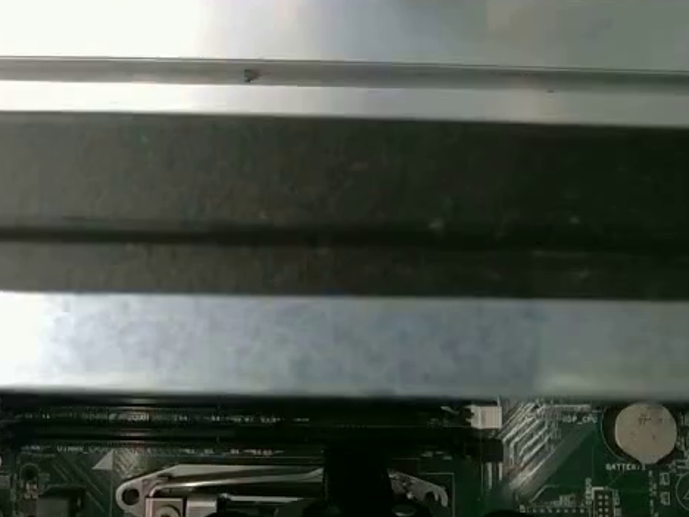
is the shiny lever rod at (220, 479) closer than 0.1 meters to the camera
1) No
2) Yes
1
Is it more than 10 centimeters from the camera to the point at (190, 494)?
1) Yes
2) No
1
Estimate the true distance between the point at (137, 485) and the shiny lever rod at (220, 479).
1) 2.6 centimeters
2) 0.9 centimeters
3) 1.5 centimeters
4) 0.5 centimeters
1
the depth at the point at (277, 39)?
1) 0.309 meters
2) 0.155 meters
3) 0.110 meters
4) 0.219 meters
4
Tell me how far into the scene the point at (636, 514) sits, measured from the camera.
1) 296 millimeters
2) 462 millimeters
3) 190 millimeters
3
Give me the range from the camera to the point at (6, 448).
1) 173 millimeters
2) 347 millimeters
1
